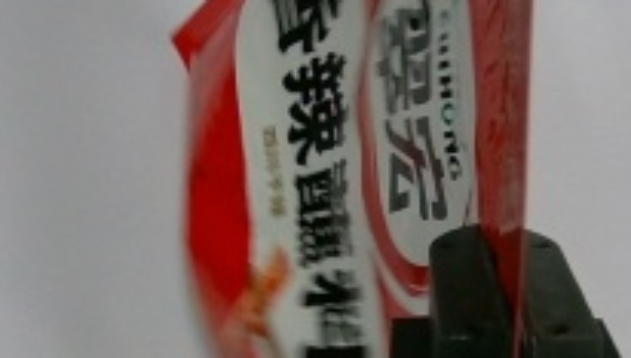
For this image, determine the depth of the packet at x=366, y=160. (in mm) Roughly is fine.
Answer:
167 mm
I need to know which is nearer the camera, the spot at x=127, y=188 or the spot at x=497, y=209.
Answer:
The spot at x=497, y=209
For this image, determine the depth of the spot at x=617, y=231. (in mm) Roughly is fine.
Answer:
266 mm
